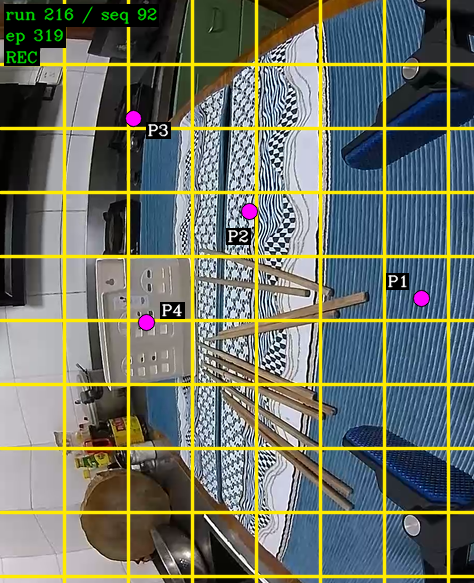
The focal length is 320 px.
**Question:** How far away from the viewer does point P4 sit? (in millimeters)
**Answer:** 450

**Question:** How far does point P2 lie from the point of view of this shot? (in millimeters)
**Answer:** 355

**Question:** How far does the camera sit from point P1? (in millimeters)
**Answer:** 190

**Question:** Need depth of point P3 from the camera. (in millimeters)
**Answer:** 927

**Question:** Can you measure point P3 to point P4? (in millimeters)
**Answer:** 824

